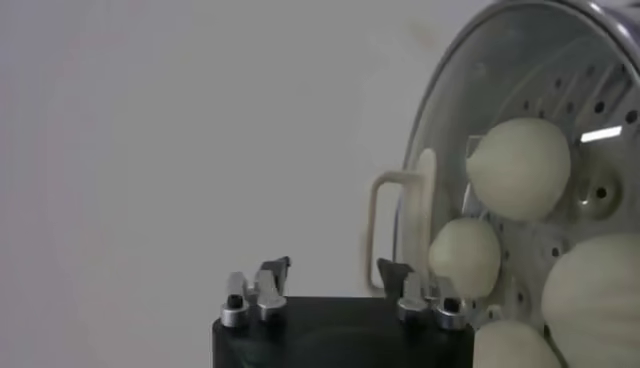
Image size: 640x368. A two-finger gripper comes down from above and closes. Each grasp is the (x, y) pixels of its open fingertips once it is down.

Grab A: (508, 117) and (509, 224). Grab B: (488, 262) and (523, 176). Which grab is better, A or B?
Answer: A

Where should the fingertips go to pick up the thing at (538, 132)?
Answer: [[506, 220], [547, 117]]

